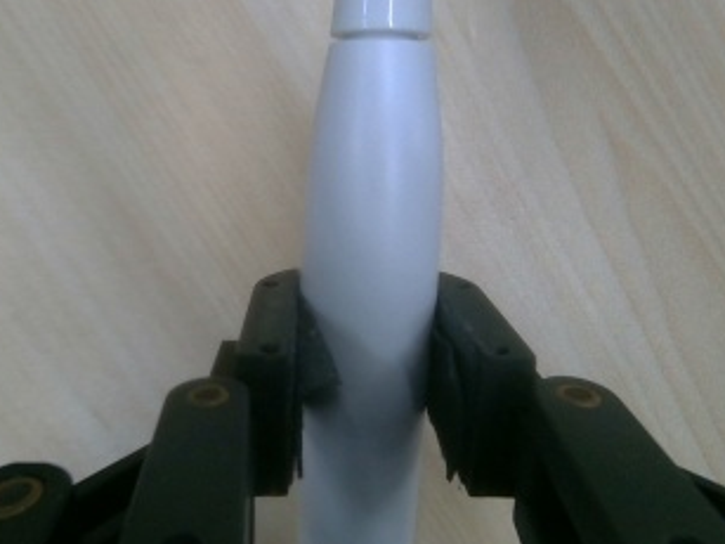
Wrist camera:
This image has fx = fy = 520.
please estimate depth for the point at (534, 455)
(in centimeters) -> I'd say 7.1cm.
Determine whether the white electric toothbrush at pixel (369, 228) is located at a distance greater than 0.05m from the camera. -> yep
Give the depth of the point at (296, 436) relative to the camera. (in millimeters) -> Roughly 77mm from the viewpoint.
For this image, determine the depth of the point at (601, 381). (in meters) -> Maybe 0.158m.
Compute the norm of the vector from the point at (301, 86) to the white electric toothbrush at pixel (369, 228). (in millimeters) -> Roughly 72mm.
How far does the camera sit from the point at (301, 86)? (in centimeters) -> Approximately 13.7cm.
